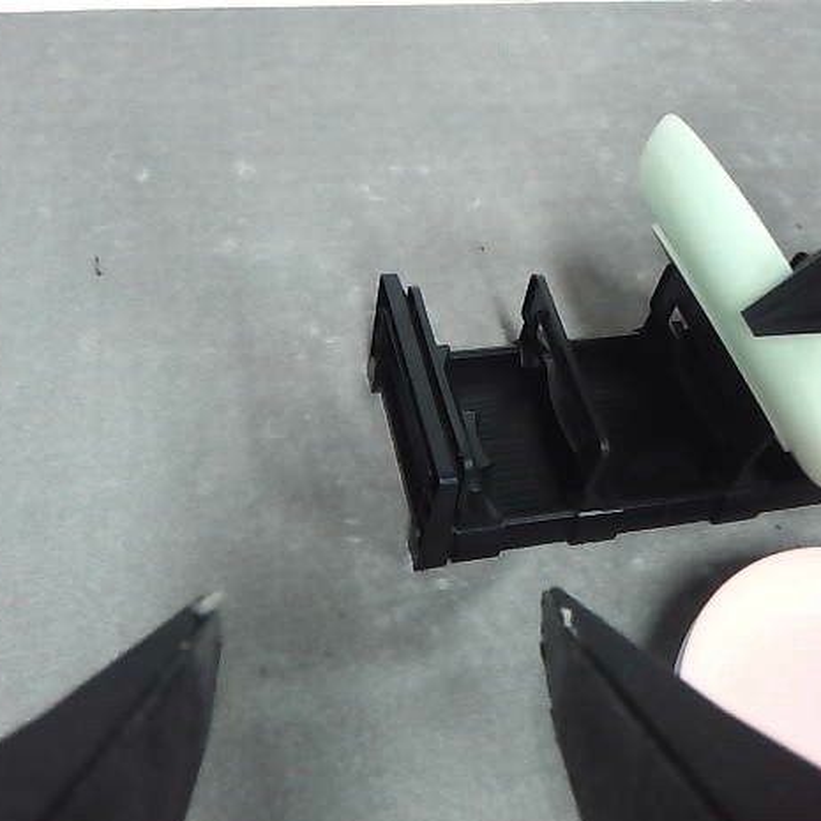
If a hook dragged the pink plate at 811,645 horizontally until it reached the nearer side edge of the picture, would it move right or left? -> Right.
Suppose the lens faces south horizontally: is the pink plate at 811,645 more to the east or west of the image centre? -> West.
